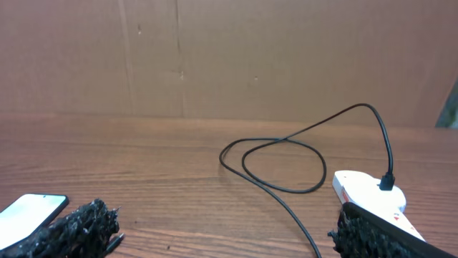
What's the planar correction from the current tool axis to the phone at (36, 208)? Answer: left: 10.8 inches; down: 6.7 inches
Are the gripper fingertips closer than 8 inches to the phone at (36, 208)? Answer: no
